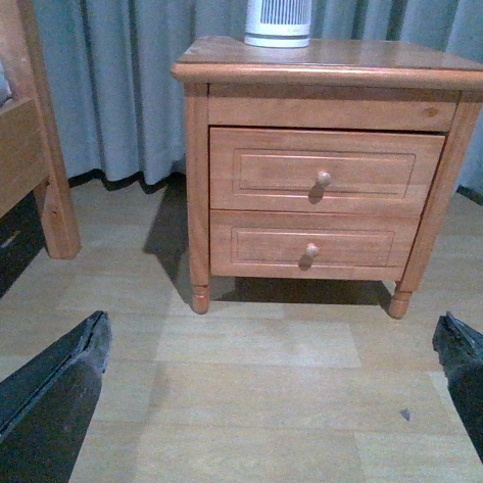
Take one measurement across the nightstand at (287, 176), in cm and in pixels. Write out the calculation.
Physical size ≈ 42.2 cm
Edges: (187, 174), (455, 181)
Size in pixels = √((455 - 187)² + (181 - 174)²) = 268 px
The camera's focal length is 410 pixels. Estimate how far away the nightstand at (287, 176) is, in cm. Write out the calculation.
Depth = focal length · physical size / size in pixels = 410 · 42.2 / 268 = 64.6 cm
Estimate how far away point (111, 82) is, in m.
1.083
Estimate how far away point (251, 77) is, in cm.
56.3
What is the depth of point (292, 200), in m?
0.671
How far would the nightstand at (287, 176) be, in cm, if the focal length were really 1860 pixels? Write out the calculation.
Depth = focal length · physical size / size in pixels = 1860 · 42.2 / 268 = 292.9 cm
